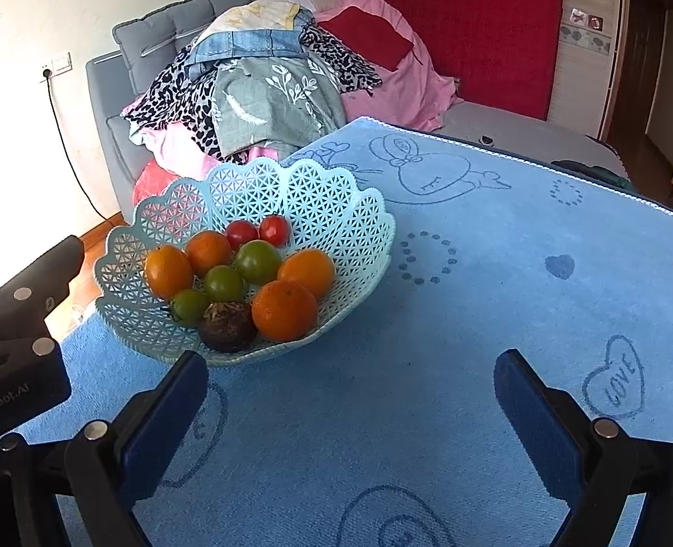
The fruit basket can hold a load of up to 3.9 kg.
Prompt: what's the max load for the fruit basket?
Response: The fruit basket's max load is 3.9 kg.

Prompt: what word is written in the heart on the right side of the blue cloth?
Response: LOVE

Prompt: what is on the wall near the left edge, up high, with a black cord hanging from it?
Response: It's a power outlet with a plug in it.

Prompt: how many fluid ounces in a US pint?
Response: 16 fluid ounces

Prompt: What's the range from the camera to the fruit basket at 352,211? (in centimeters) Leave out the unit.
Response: 28.1

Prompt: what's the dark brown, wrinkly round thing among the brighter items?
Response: looks like a passion fruit or mangosteen

